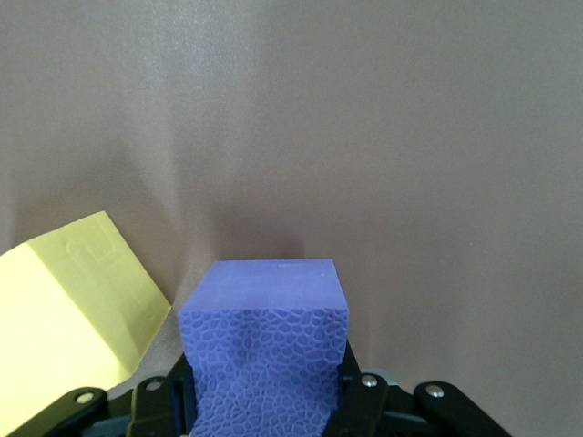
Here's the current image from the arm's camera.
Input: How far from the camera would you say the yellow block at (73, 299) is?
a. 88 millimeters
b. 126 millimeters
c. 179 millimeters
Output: b. 126 millimeters
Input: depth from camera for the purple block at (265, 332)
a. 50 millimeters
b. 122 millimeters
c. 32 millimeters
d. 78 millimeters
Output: b. 122 millimeters
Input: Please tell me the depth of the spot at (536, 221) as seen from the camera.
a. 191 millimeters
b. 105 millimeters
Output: a. 191 millimeters
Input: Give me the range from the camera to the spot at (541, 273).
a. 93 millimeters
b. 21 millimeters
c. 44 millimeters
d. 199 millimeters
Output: d. 199 millimeters
